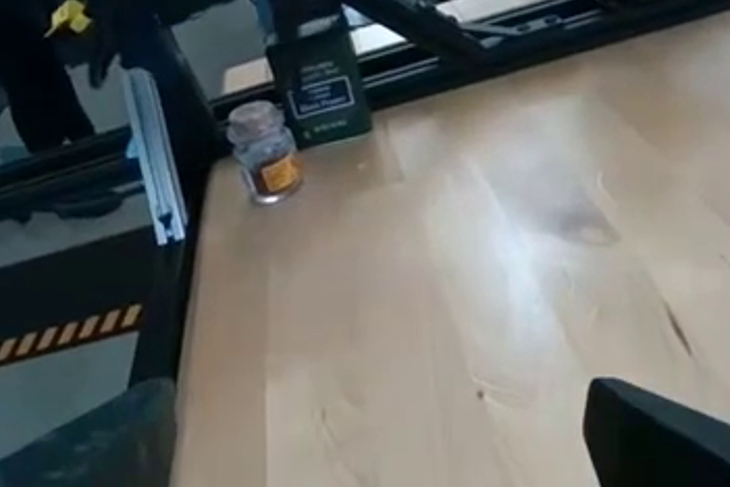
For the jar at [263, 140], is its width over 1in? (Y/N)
Y.
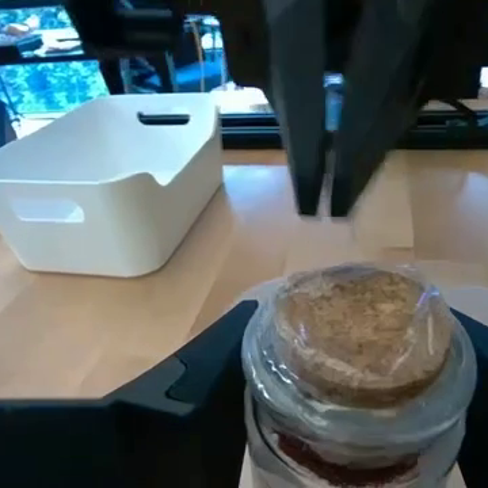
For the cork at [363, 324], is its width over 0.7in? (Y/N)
Y.
